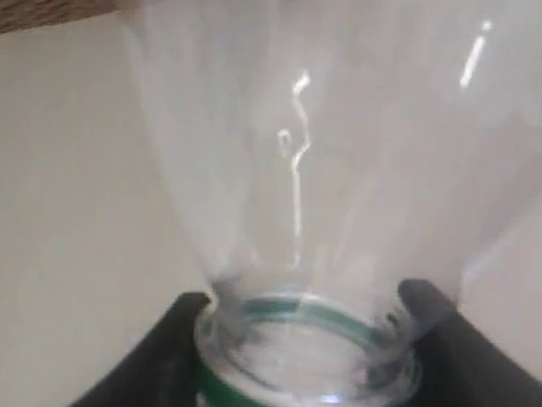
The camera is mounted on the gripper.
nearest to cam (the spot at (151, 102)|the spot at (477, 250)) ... The spot at (477, 250)
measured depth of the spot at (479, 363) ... 9.5 cm
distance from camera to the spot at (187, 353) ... 10.6 cm
